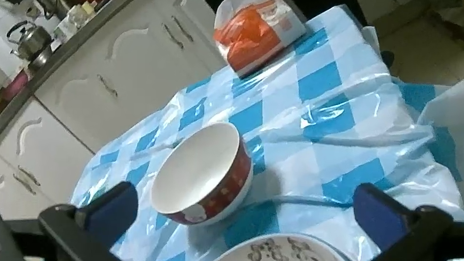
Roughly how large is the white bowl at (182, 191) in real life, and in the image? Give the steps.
Real span ≈ 9.9 cm
Edges: (175, 221), (237, 131)
Span in pixels = √((237 - 175)² + (221 - 131)²) = 109 px
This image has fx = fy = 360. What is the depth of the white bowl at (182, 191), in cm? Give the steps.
Distance from the camera = focal length · real span / span in pixels = 360 · 9.9 / 109 = 32.7 cm
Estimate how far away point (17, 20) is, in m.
1.65
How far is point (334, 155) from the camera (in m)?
0.30
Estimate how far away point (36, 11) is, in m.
1.66
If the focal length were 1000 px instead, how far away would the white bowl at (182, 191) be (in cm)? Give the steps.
Distance from the camera = focal length · real span / span in pixels = 1000 · 9.9 / 109 = 90.8 cm
